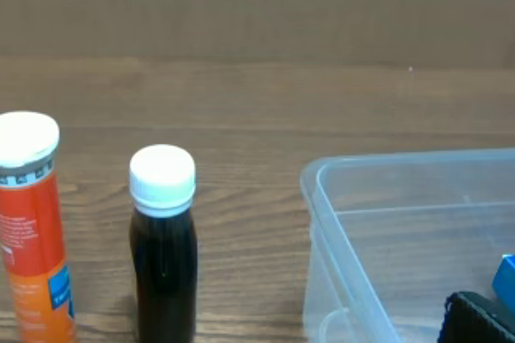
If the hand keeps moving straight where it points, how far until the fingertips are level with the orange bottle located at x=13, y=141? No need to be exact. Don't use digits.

eleven centimetres

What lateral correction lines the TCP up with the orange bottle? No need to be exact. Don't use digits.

seven centimetres left

